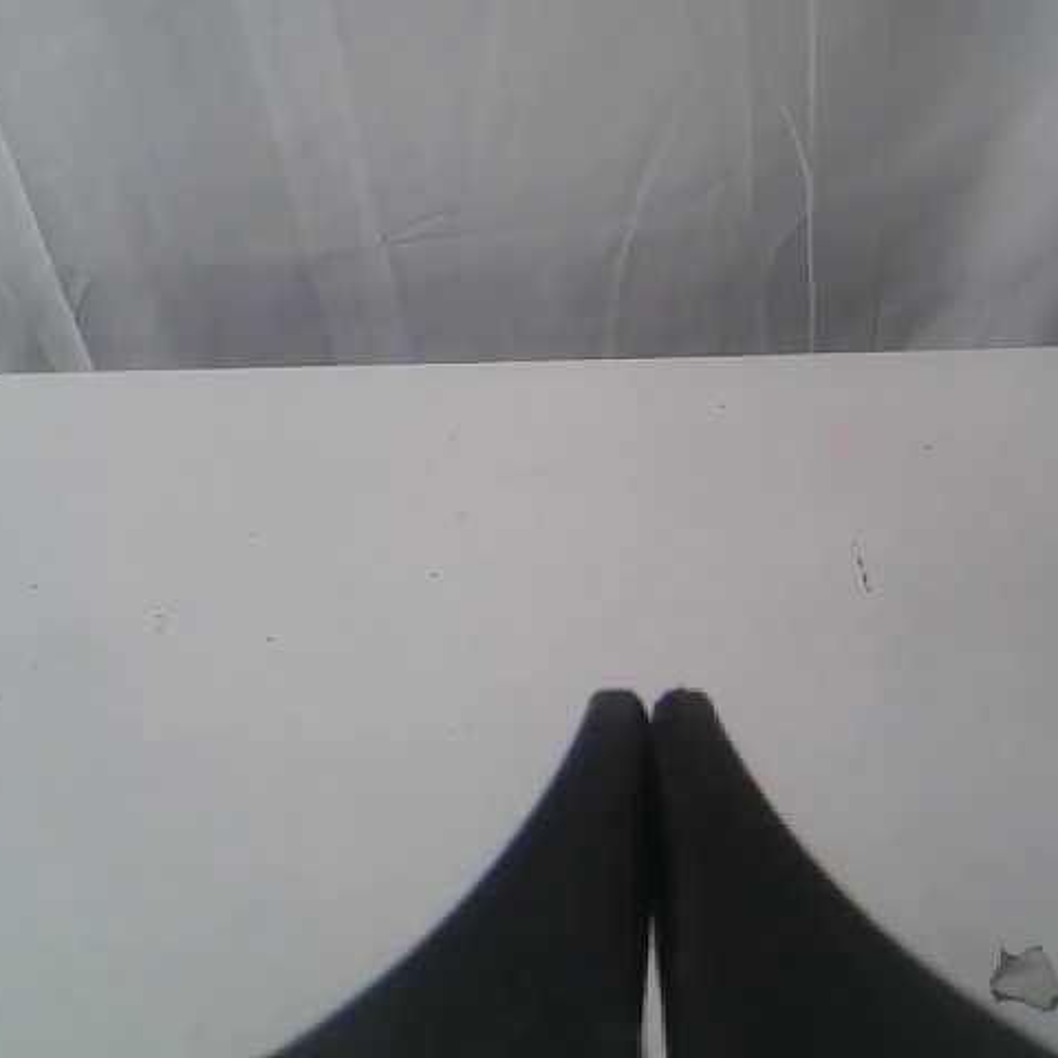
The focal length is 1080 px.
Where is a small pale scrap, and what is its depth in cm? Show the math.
Location: (1023, 975)
Opposite edges: (1027, 948), (1027, 1006)
Apparent span = 1006 - 948 = 58 px
Physical span ≈ 1.8 cm
Depth = focal length * physical span / apparent span = 1080 * 1.8 / 58 = 33.5 cm
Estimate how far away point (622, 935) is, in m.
0.073
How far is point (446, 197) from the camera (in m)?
0.808
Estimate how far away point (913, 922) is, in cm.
35.1
